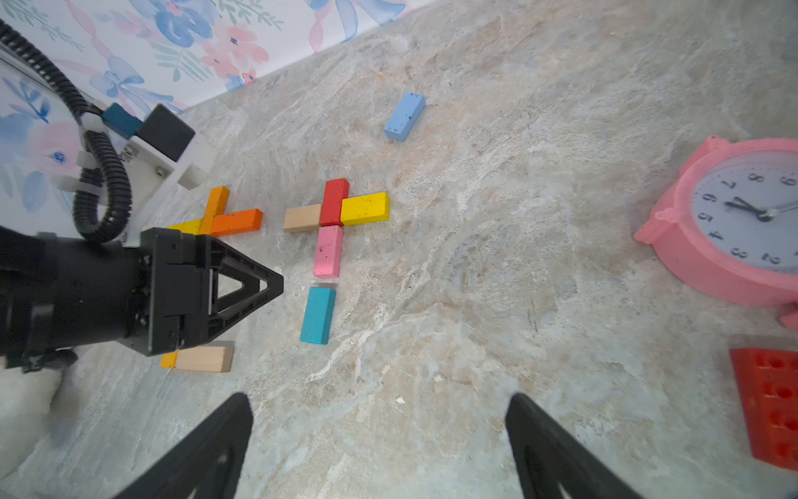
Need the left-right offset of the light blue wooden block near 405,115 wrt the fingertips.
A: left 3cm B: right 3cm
B
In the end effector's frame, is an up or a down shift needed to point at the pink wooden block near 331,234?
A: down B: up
A
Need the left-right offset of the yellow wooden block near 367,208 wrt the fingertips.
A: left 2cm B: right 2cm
A
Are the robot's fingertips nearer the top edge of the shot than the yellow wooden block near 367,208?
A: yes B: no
B
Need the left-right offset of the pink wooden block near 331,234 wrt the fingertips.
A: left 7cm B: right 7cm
A
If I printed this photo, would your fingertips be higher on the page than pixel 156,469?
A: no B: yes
B
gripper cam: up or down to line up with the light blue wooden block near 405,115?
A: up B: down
A
